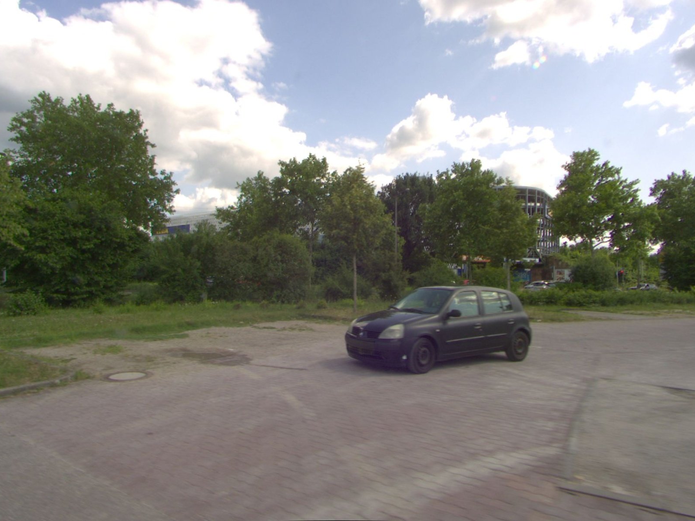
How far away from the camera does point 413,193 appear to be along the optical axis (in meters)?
62.7

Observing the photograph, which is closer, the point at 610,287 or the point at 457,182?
the point at 610,287

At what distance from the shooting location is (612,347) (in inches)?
416

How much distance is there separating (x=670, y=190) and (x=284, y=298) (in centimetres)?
4905

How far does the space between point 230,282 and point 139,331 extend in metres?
10.8

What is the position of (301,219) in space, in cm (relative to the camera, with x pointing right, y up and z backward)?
(-324, 275, -2994)

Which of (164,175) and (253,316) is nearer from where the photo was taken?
(253,316)

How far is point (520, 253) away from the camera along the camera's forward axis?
18980 mm

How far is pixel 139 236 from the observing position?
71.0ft

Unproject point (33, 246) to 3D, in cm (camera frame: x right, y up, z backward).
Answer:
(-1294, 54, -1724)

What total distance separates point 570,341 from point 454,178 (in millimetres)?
25868

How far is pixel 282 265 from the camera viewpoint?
75.8 ft

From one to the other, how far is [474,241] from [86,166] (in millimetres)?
28259

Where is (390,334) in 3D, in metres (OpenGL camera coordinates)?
(0.69, -1.15, -6.91)

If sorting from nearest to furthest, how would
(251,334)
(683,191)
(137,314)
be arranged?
(251,334) → (137,314) → (683,191)

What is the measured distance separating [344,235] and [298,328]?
545 cm

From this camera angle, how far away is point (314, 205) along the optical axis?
31.2m

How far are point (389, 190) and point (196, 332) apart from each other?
194ft

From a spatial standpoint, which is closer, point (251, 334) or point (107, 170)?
point (251, 334)

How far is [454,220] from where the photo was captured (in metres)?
36.4

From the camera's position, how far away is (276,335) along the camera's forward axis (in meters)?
11.2

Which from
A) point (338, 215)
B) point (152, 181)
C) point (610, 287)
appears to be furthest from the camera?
point (610, 287)

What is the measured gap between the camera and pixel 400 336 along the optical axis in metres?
6.75
